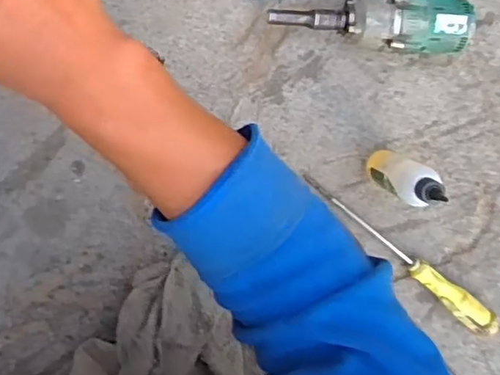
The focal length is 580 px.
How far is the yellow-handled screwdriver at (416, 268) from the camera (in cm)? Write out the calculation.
Edges: (306, 175), (495, 333)
Real size across the line of sight ≈ 26.8 cm
Apparent size = √((495 − 306)² + (333 − 175)²) = 246 px
Distance = focal length × real size ÷ apparent size = 580 × 26.8 ÷ 246 = 63.2 cm
